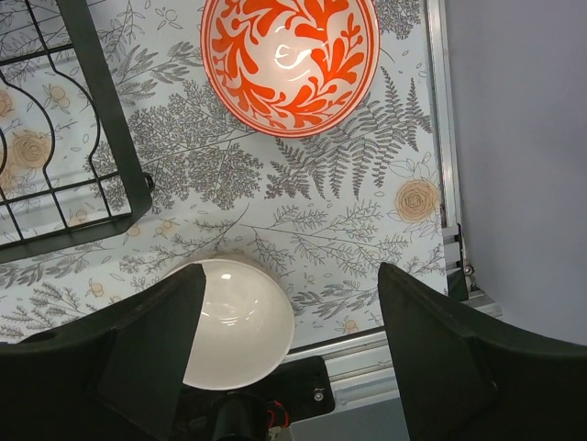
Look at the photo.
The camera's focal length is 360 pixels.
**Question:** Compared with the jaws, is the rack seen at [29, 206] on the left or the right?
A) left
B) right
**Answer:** A) left

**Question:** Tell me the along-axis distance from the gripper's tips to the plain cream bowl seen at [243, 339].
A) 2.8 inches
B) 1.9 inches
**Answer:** B) 1.9 inches

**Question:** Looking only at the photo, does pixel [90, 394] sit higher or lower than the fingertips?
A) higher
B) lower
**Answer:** B) lower

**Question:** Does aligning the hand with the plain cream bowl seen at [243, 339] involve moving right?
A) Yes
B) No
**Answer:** B) No

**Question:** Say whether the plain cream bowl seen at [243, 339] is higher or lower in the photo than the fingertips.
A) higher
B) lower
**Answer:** B) lower

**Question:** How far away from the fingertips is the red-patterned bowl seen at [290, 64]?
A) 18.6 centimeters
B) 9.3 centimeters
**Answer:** A) 18.6 centimeters

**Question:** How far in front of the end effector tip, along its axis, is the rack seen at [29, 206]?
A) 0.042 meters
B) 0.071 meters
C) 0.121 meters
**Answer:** C) 0.121 meters

